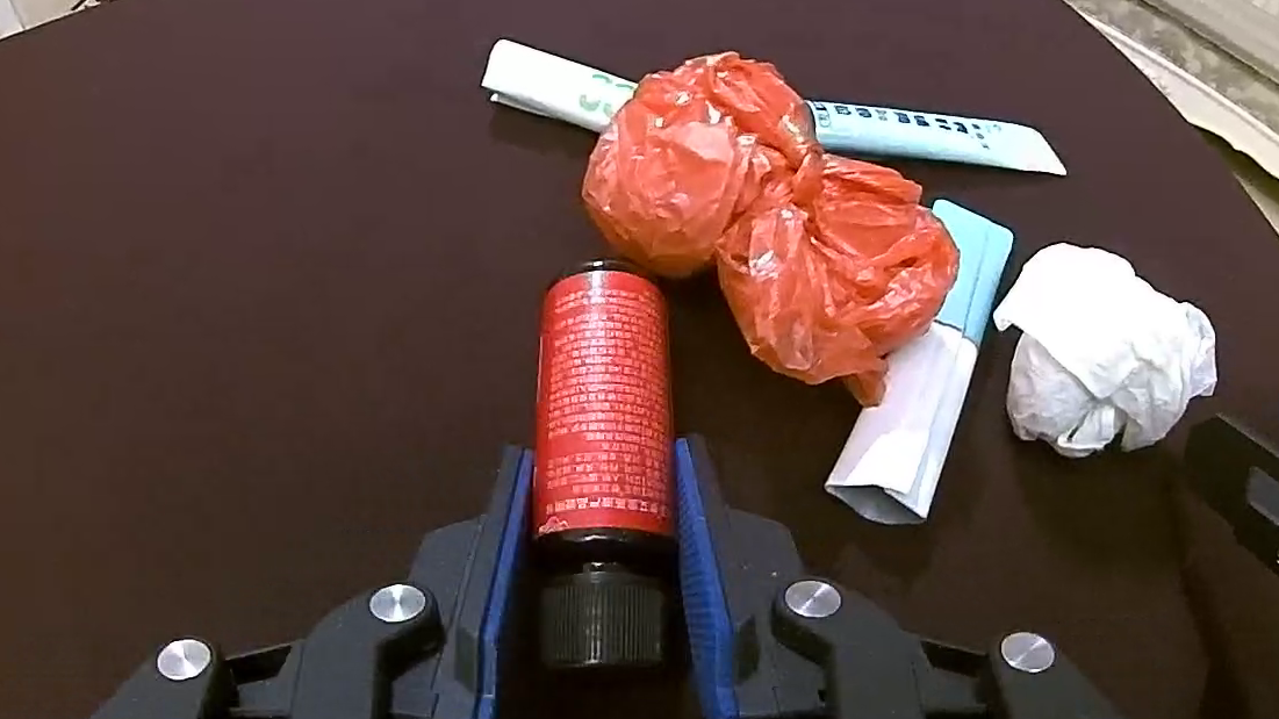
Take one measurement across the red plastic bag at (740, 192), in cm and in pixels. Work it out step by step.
True size ≈ 7.3 cm
Edges: (625, 103), (919, 331)
Size in pixels = √((919 - 625)² + (331 - 103)²) = 372 px
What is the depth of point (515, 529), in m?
0.096
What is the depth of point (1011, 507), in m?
0.123
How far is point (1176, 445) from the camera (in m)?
0.128
